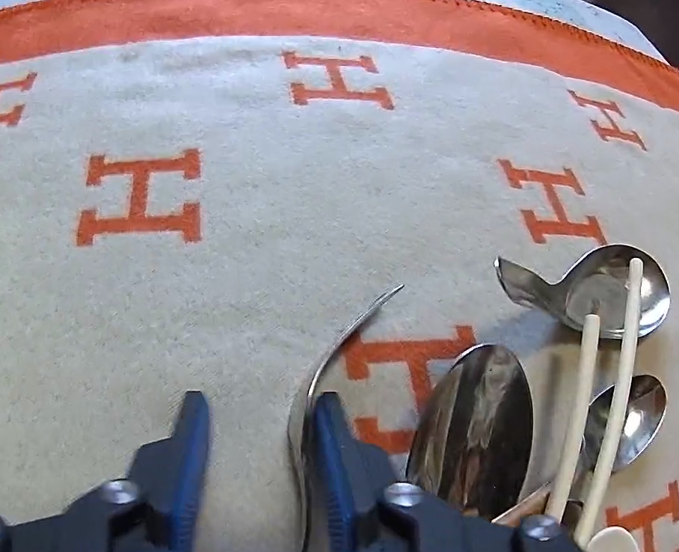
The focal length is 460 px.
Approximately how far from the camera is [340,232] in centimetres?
16.1

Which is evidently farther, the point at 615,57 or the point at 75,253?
the point at 615,57

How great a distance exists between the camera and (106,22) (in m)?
0.21

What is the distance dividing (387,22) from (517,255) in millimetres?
162

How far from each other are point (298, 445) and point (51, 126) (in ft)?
0.55

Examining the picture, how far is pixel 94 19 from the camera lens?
0.21 meters

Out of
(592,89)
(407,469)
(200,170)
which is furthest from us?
(592,89)

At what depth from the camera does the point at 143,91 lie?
0.601ft

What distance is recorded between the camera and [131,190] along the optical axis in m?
0.16

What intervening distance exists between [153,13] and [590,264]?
0.26 metres

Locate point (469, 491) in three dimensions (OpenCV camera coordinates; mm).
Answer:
(37, 56, 109)

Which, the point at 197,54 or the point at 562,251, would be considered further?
the point at 197,54

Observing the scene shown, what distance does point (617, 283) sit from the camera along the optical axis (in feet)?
0.53

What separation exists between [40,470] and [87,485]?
0.63 inches

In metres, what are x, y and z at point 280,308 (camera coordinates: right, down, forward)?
(-0.018, 0.010, 0.143)

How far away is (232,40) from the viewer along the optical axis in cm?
21.1

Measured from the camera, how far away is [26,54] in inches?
7.52

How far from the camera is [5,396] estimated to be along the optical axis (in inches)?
4.38

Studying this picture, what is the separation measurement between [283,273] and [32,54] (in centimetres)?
19.7

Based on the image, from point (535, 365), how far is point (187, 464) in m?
0.12

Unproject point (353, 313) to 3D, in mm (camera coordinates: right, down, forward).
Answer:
(5, 12, 146)

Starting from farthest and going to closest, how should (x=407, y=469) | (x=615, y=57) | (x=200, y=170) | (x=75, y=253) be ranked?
(x=615, y=57)
(x=200, y=170)
(x=75, y=253)
(x=407, y=469)
